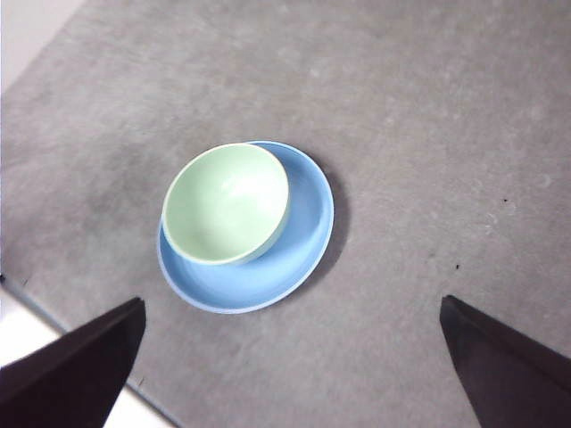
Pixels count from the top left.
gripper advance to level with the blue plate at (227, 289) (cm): 25.3
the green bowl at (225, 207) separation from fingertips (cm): 33.6
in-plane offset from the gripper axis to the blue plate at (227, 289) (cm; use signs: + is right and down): [-6.8, 15.1]
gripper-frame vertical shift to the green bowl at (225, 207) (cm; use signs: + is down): 8.4
